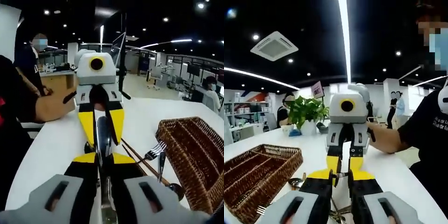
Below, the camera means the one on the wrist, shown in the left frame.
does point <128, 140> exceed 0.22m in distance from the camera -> yes
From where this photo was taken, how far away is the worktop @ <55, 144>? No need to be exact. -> About 22cm from the camera.
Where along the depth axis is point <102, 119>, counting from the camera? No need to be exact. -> 14cm.
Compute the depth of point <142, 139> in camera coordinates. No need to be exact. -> That's 28cm.
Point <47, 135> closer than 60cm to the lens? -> yes
